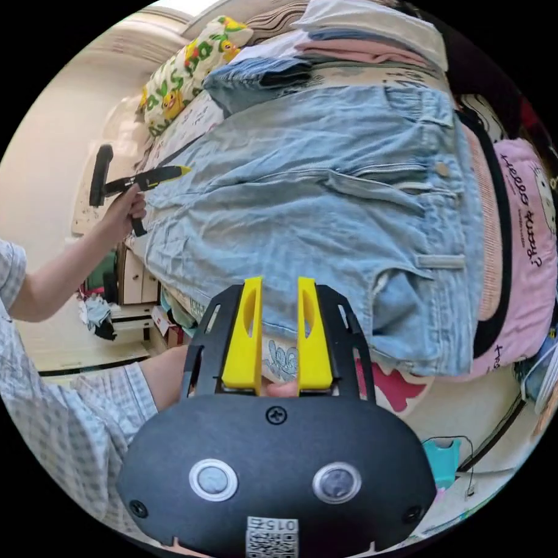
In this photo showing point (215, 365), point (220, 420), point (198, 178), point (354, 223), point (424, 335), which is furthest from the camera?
point (198, 178)

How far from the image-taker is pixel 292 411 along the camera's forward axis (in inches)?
1.76

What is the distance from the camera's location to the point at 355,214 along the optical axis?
188 mm

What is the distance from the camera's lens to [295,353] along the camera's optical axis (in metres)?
0.24

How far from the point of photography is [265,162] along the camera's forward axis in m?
0.24

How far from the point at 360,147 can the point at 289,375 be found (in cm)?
35.2

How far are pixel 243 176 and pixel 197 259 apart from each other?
21.2 centimetres

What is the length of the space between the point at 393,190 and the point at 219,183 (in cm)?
29.4

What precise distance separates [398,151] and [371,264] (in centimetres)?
14.7

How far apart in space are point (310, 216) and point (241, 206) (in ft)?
0.44

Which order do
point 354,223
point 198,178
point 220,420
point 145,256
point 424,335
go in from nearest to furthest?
point 220,420 → point 424,335 → point 354,223 → point 198,178 → point 145,256

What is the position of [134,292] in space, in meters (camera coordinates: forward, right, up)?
(1.182, -1.259, -0.107)

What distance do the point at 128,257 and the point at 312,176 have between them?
1526mm

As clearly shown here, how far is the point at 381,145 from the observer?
0.518 feet

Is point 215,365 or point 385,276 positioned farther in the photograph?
point 385,276

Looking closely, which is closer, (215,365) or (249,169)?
(215,365)

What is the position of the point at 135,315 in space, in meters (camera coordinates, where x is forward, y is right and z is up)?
(1.262, -1.358, -0.334)

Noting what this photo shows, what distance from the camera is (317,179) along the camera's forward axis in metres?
0.21

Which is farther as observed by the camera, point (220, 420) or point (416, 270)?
point (416, 270)

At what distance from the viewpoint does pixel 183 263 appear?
41.1 cm

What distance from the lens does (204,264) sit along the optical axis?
35.4cm

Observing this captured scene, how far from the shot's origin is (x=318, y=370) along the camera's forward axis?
0.206ft

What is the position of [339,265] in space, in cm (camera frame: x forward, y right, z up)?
(20.1, 7.3, 1.6)
